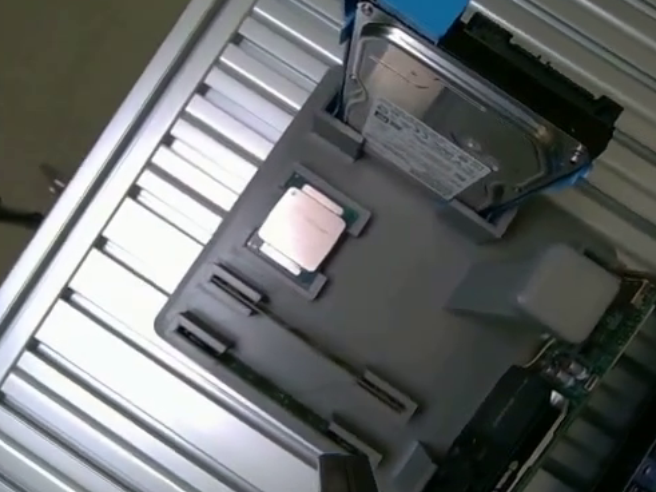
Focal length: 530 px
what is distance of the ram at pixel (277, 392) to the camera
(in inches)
Approximately 12.4 inches.
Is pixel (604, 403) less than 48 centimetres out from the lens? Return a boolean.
True
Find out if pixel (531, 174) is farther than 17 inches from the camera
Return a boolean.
False
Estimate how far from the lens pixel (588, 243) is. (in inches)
Approximately 13.5 inches.
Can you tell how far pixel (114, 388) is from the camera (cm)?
Approximately 32.6 centimetres.
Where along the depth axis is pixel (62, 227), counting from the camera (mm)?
Approximately 334 millimetres.
